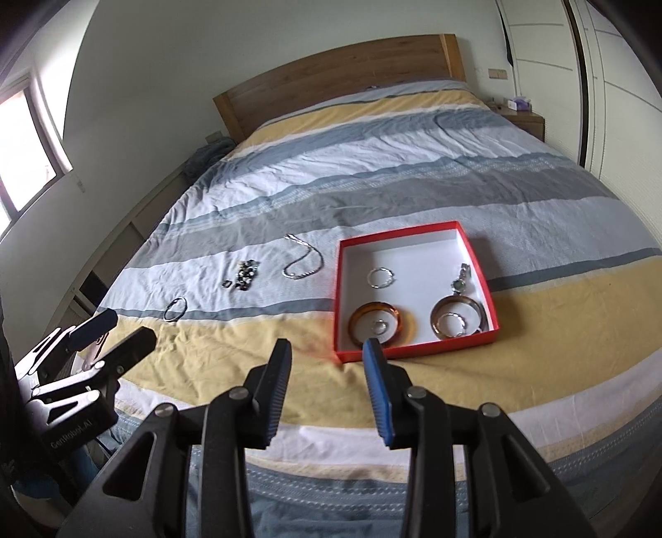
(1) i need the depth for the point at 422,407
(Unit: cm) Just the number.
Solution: 7.0
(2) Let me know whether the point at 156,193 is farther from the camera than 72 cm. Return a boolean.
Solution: True
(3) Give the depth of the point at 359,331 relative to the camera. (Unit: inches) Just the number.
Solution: 13.6
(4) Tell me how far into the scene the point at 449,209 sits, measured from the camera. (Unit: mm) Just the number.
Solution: 439
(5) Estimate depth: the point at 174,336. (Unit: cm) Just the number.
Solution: 44.9
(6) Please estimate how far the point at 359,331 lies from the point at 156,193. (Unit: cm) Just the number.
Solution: 190.9
